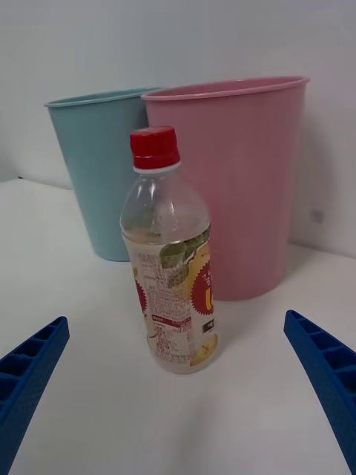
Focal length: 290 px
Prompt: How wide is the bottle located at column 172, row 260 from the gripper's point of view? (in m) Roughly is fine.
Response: 0.06 m

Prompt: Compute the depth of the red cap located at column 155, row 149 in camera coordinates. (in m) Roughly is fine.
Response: 0.18 m

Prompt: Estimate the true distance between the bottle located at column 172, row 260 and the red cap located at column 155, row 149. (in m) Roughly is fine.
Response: 0.07 m

